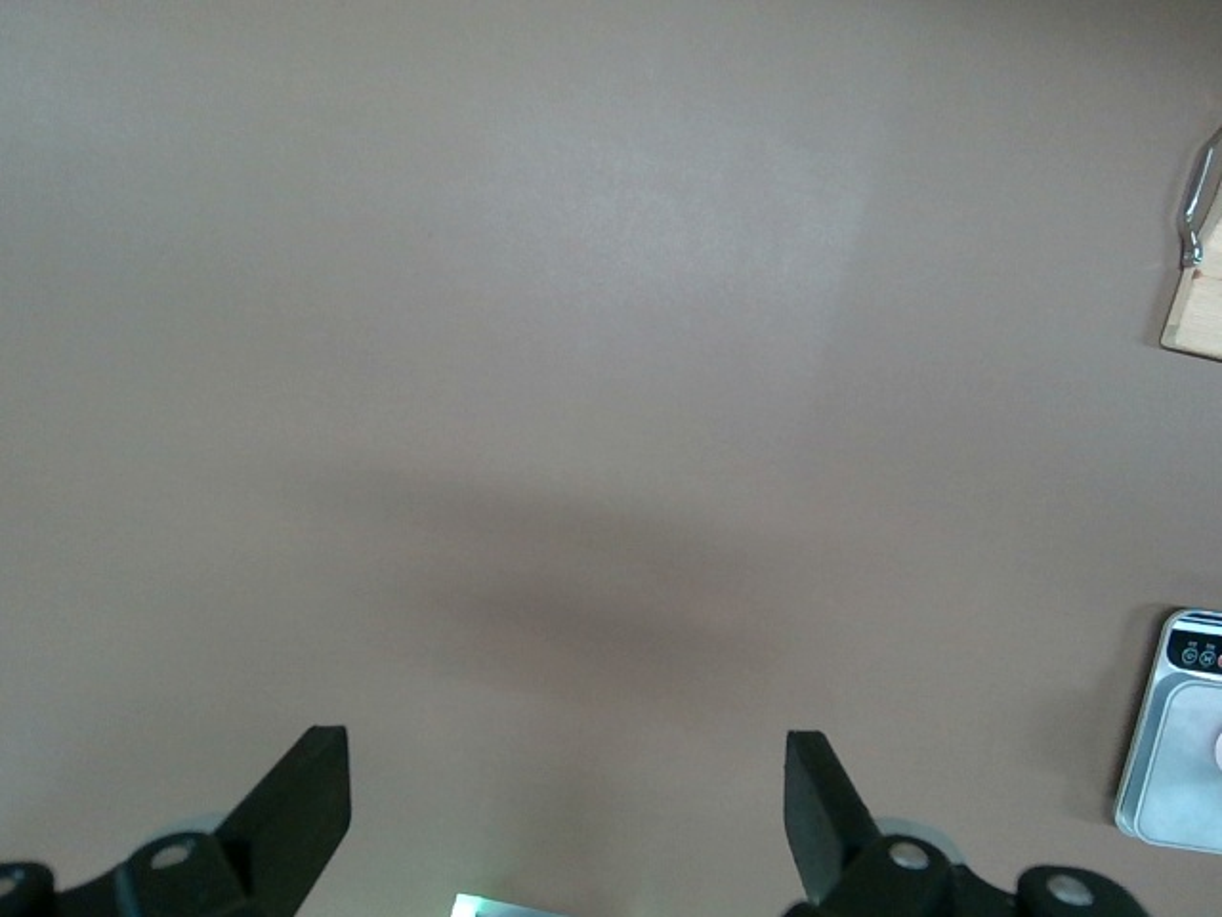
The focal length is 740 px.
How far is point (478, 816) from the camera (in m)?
0.65
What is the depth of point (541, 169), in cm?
55.4
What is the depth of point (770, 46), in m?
0.54
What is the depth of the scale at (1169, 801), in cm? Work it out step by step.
Real span ≈ 18.7 cm
Edges: (1168, 619), (1168, 845)
Apparent span = 845 - 619 = 226 px
Distance = focal length · real span / apparent span = 740 · 18.7 / 226 = 61.2 cm
